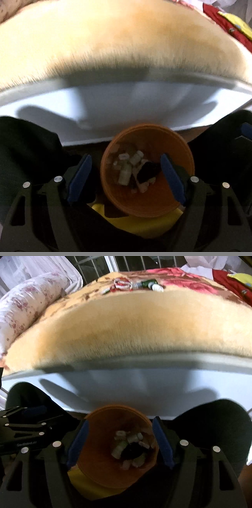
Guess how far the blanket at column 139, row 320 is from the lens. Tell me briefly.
Roughly 122 mm from the viewpoint.
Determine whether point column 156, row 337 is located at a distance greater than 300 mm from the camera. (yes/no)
no
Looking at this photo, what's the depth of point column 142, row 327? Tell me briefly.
Estimated at 123 mm.
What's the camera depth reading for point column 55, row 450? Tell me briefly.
58 mm or so.
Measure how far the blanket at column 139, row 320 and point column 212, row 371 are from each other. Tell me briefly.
Looks like 162 mm.
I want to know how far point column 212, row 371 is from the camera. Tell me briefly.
177 mm, roughly.
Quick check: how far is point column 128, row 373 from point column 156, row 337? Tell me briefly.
approx 112 mm
